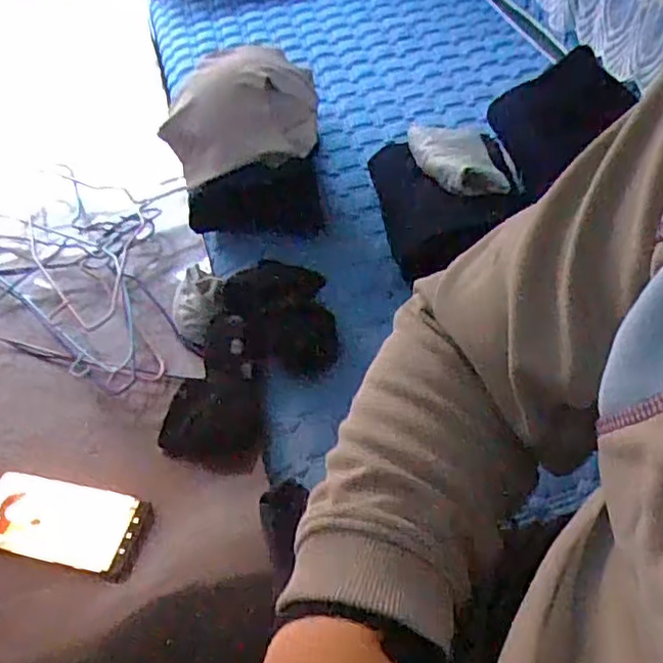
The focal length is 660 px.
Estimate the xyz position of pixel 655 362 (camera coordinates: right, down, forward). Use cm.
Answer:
(9.6, 0.9, 19.6)

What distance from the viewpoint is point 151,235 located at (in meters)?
0.88

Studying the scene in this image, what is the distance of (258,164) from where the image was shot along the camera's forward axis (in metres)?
0.79

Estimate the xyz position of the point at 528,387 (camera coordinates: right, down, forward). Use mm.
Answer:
(87, 25, 291)

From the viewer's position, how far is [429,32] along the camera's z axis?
1.16 metres

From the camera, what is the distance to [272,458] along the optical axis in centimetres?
64.6

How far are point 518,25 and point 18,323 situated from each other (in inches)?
37.18

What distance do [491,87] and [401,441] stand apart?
0.87 metres

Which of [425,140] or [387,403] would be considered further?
[425,140]

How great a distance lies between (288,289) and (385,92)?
492mm

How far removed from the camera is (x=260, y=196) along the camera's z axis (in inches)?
31.69

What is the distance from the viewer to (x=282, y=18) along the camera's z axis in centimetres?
125.7

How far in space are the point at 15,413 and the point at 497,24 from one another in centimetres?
98.9

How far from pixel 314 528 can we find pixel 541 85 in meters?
0.73

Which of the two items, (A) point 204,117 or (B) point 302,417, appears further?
(A) point 204,117

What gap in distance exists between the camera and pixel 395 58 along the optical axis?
1124 millimetres

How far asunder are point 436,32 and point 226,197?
59.8 centimetres

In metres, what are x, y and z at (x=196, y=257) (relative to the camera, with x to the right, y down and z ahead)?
(-0.173, -0.096, 0.851)

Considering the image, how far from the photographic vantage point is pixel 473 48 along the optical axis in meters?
1.11

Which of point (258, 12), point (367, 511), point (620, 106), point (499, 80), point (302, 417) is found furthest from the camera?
point (258, 12)

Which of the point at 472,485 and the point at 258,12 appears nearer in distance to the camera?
the point at 472,485

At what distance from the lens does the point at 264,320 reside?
68.1 cm

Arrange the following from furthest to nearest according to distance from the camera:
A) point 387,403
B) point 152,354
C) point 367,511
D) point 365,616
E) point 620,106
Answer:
point 620,106 → point 152,354 → point 387,403 → point 367,511 → point 365,616
